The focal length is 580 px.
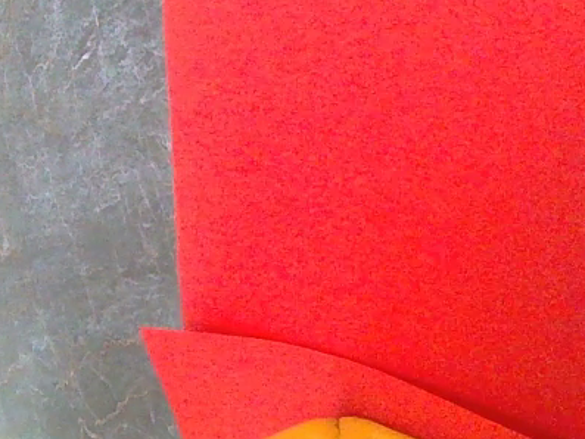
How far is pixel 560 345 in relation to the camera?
0.212 ft

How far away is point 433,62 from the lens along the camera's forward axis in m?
0.071

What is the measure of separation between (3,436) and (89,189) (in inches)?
5.57

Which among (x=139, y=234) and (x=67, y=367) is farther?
(x=67, y=367)

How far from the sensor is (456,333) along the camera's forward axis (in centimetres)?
7.5

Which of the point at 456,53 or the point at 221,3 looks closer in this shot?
the point at 456,53

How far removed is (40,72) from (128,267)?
61 millimetres

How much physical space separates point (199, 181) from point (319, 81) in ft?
0.113

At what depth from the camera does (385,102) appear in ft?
0.254

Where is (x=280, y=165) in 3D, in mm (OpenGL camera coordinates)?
(-2, 9, -93)

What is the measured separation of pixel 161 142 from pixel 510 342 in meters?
0.080

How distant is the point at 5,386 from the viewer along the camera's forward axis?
22.2 cm

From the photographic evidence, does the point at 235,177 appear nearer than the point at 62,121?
Yes

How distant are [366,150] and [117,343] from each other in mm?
96

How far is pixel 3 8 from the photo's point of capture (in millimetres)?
170

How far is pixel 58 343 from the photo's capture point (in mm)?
178

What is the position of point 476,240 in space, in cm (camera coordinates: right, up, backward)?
(2.3, -0.3, -7.0)

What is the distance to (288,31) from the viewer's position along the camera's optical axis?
0.087 metres

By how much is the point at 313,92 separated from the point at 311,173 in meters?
0.012

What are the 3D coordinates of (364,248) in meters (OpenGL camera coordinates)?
(0.011, -0.004, -0.084)

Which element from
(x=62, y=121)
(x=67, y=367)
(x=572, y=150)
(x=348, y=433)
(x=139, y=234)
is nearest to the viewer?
(x=572, y=150)

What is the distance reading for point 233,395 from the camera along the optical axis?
0.360 feet

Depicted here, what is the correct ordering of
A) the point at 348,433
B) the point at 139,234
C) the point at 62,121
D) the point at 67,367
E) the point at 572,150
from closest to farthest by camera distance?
the point at 572,150
the point at 348,433
the point at 139,234
the point at 62,121
the point at 67,367
